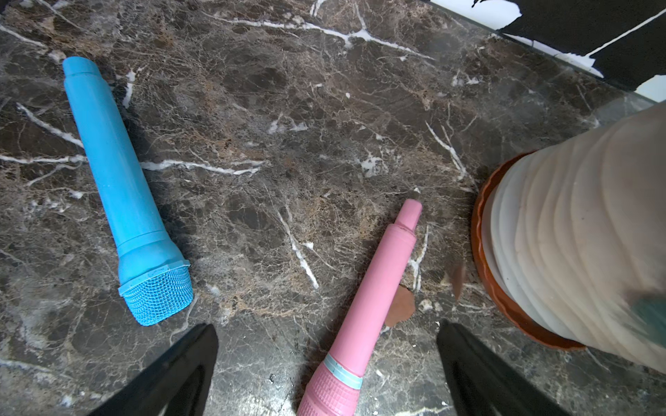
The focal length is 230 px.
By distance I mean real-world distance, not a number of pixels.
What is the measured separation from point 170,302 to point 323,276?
13.4 cm

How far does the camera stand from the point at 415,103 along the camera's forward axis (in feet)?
0.98

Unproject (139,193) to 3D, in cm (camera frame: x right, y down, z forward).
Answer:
(-16.0, -0.6, 20.0)

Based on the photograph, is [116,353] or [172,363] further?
[116,353]

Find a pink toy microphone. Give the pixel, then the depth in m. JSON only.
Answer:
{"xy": [364, 312], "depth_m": 0.215}

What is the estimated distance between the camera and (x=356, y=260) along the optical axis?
254mm

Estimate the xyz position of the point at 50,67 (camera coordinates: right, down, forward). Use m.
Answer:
(-0.275, -0.124, 0.231)

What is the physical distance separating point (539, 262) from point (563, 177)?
0.229 feet

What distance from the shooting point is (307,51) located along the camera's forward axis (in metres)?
0.28

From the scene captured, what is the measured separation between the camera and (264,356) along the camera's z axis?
0.22 meters

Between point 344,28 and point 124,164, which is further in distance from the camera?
point 344,28

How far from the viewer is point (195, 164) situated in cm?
24.0

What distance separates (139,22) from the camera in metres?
0.25

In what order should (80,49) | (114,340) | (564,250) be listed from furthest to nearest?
(80,49)
(114,340)
(564,250)

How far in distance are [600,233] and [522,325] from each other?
0.461 feet

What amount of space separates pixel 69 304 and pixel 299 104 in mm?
279

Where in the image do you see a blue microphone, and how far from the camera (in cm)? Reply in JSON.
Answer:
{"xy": [119, 193], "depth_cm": 19.2}

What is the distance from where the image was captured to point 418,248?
0.27 meters

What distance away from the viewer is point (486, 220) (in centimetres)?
26.0
